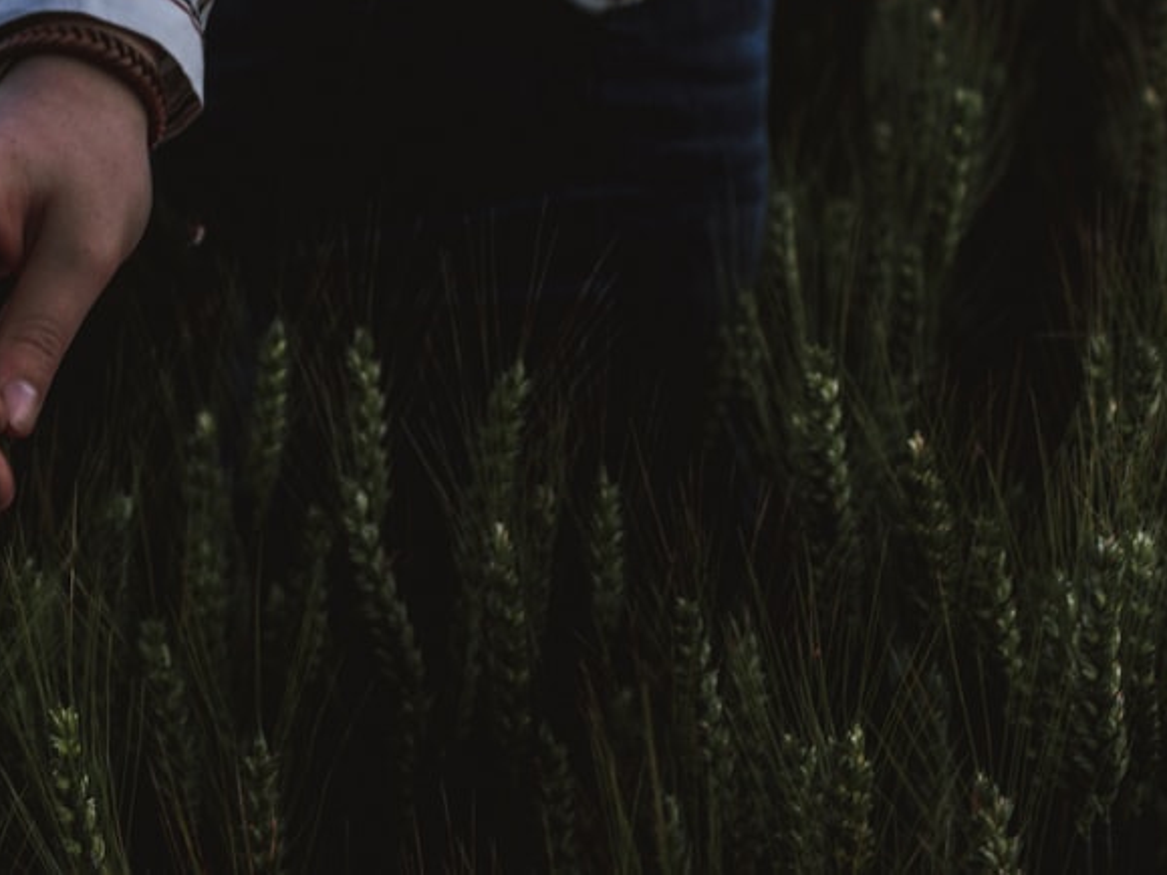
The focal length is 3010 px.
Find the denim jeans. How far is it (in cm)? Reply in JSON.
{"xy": [484, 142], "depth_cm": 161.9}
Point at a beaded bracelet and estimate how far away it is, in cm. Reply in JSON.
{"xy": [83, 51], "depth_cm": 114.0}
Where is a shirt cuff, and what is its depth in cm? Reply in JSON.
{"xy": [111, 9], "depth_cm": 114.5}
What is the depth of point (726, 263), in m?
1.706
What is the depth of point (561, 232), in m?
1.652
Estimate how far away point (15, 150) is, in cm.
110.9
